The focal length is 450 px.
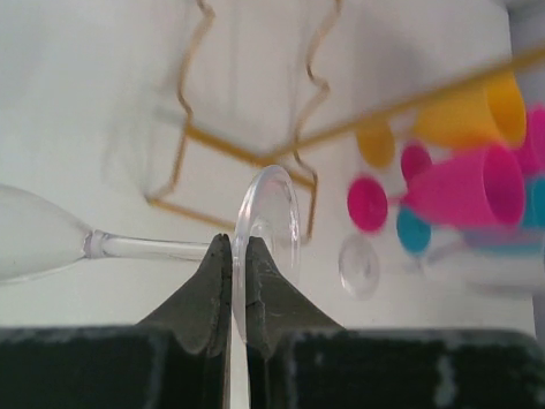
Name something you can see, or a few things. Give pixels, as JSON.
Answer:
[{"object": "clear wine glass", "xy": [1, 242]}]

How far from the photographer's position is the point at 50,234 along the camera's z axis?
332 millimetres

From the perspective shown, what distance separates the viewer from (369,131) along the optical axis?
22.93 inches

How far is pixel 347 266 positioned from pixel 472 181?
0.17 m

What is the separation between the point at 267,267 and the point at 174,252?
298mm

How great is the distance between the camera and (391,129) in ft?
2.01

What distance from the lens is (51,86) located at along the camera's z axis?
0.34 m

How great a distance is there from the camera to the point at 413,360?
0.03 m

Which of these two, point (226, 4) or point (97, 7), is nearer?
point (97, 7)

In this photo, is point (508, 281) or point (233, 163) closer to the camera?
point (508, 281)

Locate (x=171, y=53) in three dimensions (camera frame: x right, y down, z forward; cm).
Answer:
(-9.6, -14.3, 41.6)

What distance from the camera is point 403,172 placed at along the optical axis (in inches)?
24.36

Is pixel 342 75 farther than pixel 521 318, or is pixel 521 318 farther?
pixel 521 318

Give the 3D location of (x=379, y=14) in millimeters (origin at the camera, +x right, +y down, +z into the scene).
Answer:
(151, -269, 633)

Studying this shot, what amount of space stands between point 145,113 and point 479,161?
0.31m

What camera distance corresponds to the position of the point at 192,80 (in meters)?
0.43

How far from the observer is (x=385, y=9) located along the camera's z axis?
644 mm

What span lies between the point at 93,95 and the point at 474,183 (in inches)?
13.60
